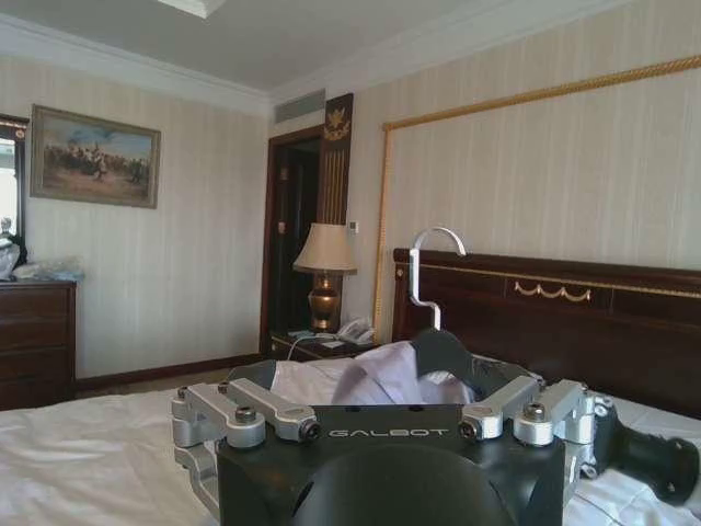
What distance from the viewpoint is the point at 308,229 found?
13.002 feet

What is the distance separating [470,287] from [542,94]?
1.007 meters

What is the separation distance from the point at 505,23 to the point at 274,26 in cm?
138.1

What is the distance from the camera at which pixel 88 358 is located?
3.230m

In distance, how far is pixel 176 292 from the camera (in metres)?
3.614

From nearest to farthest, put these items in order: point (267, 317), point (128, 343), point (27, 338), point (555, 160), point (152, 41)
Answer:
point (555, 160) → point (27, 338) → point (152, 41) → point (128, 343) → point (267, 317)

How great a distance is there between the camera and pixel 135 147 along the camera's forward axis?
129.68 inches

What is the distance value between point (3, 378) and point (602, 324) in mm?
3215

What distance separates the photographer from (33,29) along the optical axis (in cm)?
282.6

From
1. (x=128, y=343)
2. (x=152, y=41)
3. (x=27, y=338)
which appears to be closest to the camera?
(x=27, y=338)

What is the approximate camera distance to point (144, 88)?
3301mm

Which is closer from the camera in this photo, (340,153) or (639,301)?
(639,301)

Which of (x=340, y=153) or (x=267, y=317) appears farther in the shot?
(x=267, y=317)

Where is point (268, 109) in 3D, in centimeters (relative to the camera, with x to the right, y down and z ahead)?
(-77.8, -148.5, 398.5)

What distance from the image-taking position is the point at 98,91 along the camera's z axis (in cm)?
310.6

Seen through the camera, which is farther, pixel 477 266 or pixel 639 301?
pixel 477 266

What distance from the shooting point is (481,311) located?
88.85 inches

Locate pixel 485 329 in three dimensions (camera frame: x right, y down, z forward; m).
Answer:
(0.692, 0.313, 2.244)

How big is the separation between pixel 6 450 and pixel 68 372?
1796mm

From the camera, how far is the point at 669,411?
1.651 metres

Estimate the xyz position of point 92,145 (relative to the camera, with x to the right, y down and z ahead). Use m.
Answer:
(-1.890, -0.901, 3.103)

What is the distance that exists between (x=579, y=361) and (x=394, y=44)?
7.127ft

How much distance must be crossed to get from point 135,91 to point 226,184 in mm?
978
